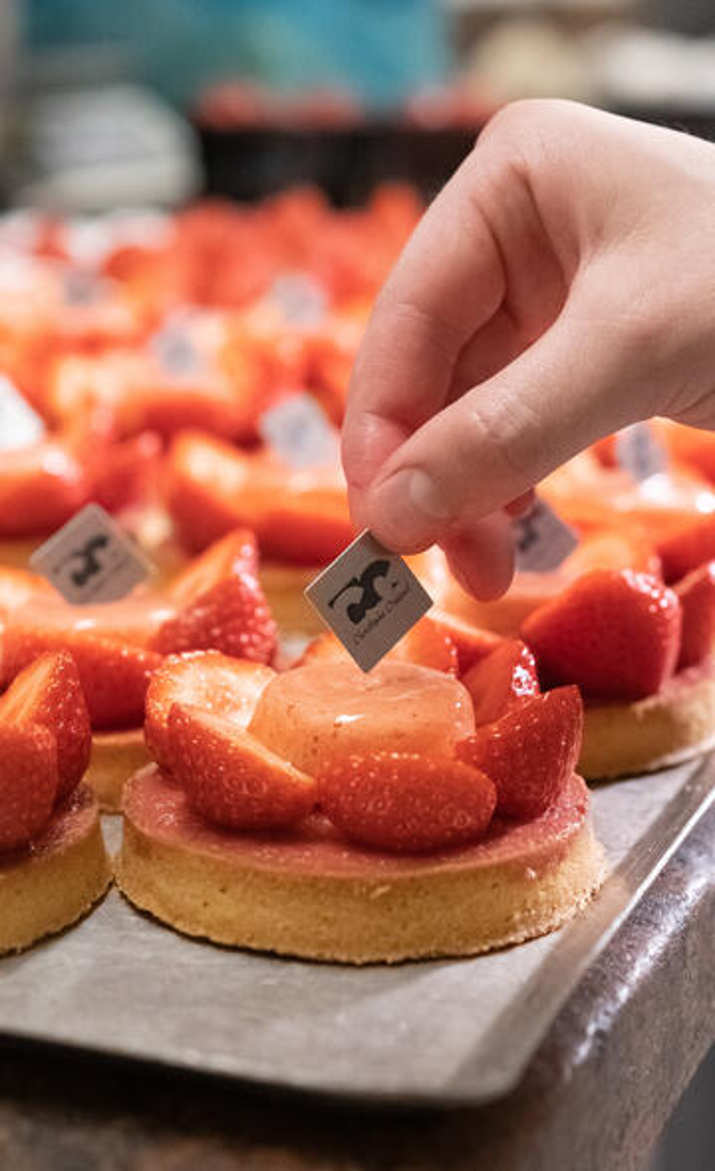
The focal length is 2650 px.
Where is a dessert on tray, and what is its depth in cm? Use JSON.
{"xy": [360, 802], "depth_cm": 45.0}
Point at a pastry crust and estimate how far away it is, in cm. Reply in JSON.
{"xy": [354, 882], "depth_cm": 45.3}
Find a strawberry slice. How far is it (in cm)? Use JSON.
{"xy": [253, 501], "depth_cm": 64.4}
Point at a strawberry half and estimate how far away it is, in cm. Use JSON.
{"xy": [408, 800], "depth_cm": 44.8}
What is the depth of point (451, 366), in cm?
48.7
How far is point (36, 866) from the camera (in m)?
0.46
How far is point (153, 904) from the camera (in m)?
0.47
